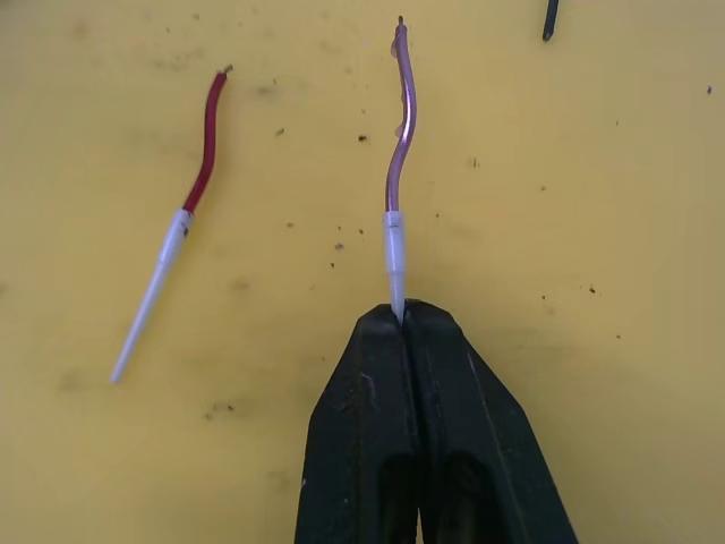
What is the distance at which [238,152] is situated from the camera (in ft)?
0.409

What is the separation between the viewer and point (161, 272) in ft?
0.365

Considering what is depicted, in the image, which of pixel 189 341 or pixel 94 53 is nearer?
pixel 189 341

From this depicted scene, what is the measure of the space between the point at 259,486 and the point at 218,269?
0.173ft

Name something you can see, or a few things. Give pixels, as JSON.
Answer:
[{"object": "pinkish candle", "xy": [409, 115]}]

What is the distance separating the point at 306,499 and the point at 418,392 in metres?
0.023

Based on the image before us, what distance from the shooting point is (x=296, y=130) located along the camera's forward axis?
12.8 cm

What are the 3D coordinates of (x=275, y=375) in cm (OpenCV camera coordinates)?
(-2.1, 2.5, 10.5)

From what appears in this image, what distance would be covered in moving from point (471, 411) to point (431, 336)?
0.018 metres

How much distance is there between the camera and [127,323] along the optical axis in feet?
0.354

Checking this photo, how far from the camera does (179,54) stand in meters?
0.135

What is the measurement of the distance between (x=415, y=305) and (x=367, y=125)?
0.192 ft

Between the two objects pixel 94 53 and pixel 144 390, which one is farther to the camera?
pixel 94 53

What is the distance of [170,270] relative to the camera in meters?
0.113

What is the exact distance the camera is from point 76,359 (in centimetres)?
10.5

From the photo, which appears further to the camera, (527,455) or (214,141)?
(214,141)

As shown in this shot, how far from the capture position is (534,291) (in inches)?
4.52

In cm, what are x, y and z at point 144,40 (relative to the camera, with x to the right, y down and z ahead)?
(-6.8, -7.1, 13.6)
